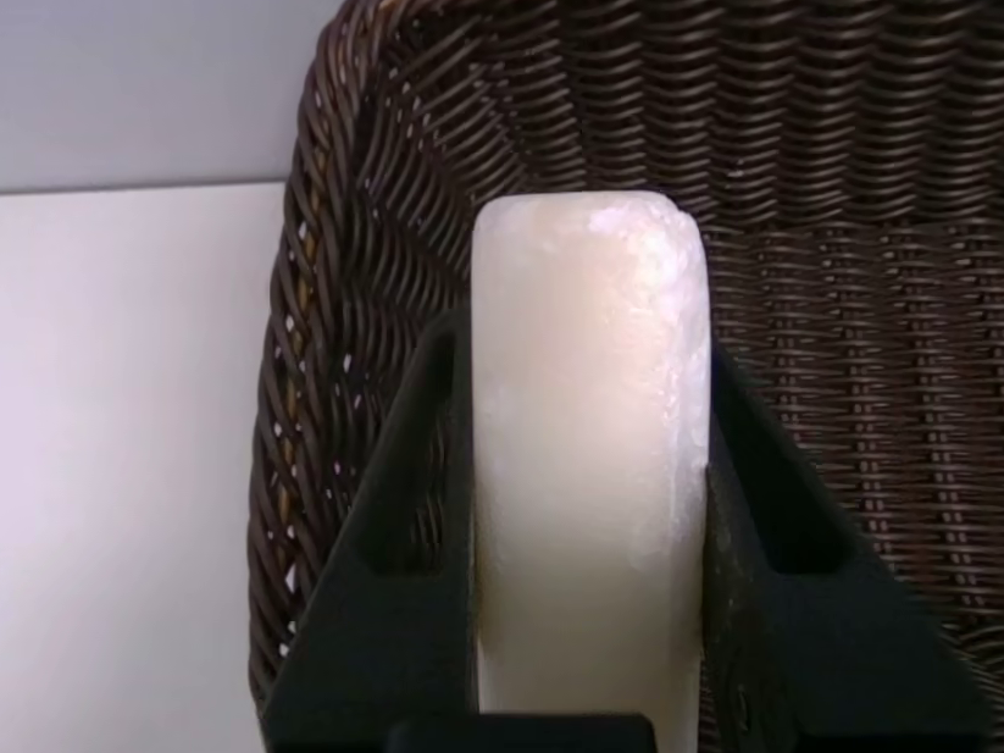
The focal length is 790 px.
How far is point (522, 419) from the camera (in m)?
0.093
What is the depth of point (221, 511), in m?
0.277
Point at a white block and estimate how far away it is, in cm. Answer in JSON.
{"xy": [587, 258], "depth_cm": 9.1}
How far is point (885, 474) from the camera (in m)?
0.230
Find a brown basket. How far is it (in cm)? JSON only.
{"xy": [946, 109], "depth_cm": 21.2}
